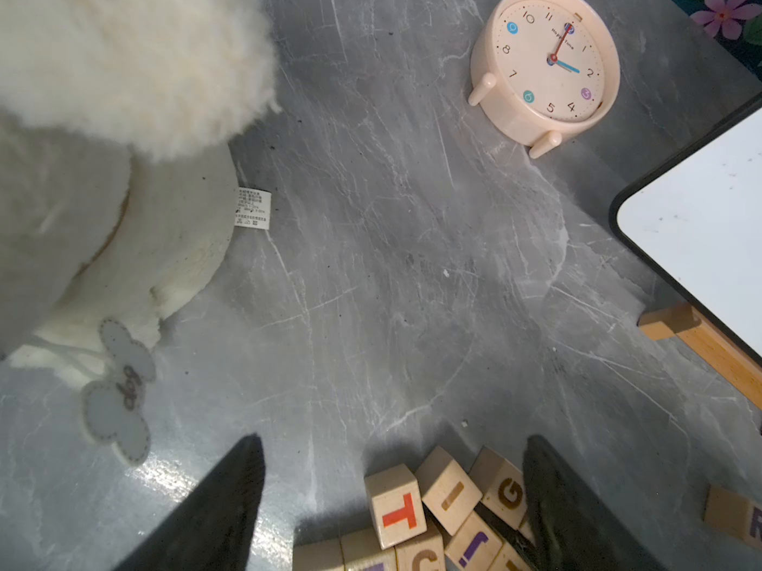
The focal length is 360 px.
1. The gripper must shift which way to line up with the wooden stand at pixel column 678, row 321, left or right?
right
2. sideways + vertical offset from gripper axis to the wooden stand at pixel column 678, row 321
214 mm right, then 85 mm down
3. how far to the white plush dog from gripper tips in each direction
55 mm left, then 88 mm up, then 9 mm forward
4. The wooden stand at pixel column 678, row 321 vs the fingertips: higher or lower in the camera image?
higher
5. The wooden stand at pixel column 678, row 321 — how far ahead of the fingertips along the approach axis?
162 mm
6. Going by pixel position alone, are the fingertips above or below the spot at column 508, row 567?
above
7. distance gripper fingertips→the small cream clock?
314 mm
